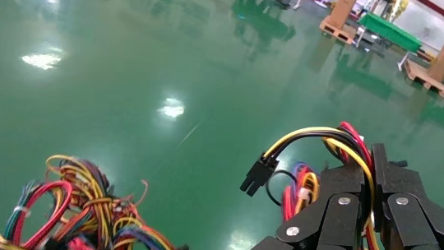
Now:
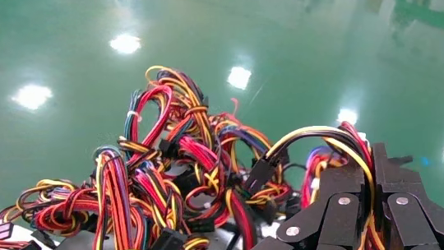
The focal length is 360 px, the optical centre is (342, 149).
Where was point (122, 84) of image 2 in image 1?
[29, 108]
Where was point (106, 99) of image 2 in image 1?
[3, 123]
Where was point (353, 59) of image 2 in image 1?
[289, 113]
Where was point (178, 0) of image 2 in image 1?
[114, 27]
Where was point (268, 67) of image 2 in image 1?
[201, 111]
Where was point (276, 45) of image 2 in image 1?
[213, 89]
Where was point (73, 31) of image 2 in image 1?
out of view
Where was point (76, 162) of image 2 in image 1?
out of view
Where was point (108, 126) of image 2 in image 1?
out of view
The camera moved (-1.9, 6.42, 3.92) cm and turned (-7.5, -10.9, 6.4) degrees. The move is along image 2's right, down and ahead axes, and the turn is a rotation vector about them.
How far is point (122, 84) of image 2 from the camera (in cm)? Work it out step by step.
Match in image 1: (29, 108)
Lens distortion: too large to triangulate
Depth by eye ≈ 200.8 cm
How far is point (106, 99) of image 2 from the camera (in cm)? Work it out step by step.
Match in image 1: (3, 123)
Lens distortion: too large to triangulate
Depth by eye ≈ 187.8 cm
